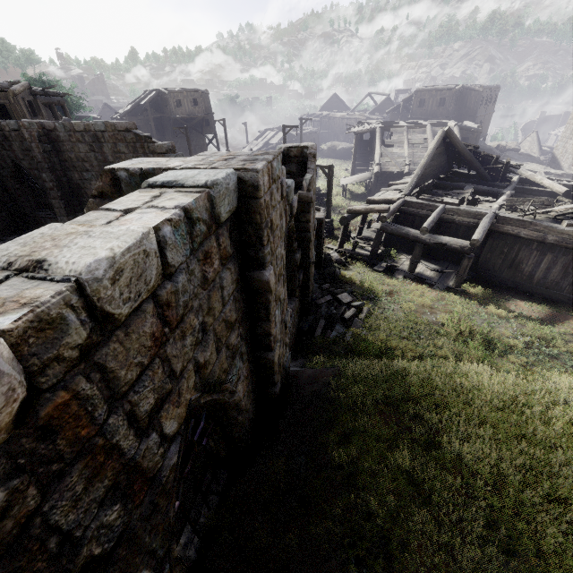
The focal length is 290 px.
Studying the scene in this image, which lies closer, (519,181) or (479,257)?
(479,257)

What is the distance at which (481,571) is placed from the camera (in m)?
2.84

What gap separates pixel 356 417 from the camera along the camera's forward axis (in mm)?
4852

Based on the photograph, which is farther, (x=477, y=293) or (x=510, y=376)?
(x=477, y=293)

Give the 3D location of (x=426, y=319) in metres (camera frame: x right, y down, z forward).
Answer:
(5.70, 1.33, 11.66)

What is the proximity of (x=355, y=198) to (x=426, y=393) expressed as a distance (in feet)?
83.3

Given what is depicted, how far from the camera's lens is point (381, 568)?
311 cm

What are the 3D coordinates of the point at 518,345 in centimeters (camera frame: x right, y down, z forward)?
(824, 208, 1016)

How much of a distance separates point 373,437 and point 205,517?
2.99 m

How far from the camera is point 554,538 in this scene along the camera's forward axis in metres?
3.04

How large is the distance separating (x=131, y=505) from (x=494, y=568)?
141 inches

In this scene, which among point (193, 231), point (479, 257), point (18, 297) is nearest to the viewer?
point (18, 297)

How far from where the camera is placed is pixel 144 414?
2.19 meters

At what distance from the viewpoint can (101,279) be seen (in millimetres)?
1586

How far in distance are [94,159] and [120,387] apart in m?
17.5

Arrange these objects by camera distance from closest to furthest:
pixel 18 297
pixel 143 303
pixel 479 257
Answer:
1. pixel 18 297
2. pixel 143 303
3. pixel 479 257

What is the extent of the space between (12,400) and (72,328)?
16.9 inches

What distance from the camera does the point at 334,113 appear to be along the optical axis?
5378 centimetres

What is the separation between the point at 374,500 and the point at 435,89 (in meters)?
43.3

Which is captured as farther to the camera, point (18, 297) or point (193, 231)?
point (193, 231)

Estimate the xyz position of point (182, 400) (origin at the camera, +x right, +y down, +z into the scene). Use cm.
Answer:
(-99, 109, 273)

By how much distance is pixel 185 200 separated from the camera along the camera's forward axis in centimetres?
260

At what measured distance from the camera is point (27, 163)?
16.0 metres
